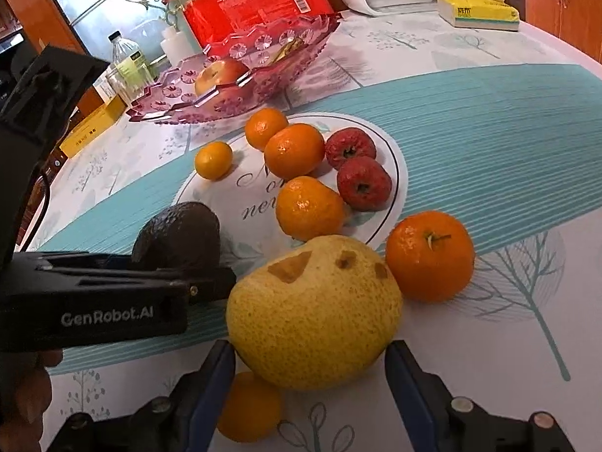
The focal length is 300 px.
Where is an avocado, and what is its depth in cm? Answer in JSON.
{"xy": [179, 238], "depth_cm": 15.4}
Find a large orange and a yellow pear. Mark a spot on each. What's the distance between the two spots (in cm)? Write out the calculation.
Large orange: pixel (429, 249), depth ≈ 12.3 cm
Yellow pear: pixel (312, 317), depth ≈ 9.2 cm
Difference in the image plane ≈ 5.6 cm
Depth difference = 12.3 − 9.2 = 3.1 cm
Total distance = √(difference in the image plane² + depth difference²) = √(5.6² + 3.1²) = 6.4 cm
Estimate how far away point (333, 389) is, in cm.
13.8
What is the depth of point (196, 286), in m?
0.142
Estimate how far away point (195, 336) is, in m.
0.175
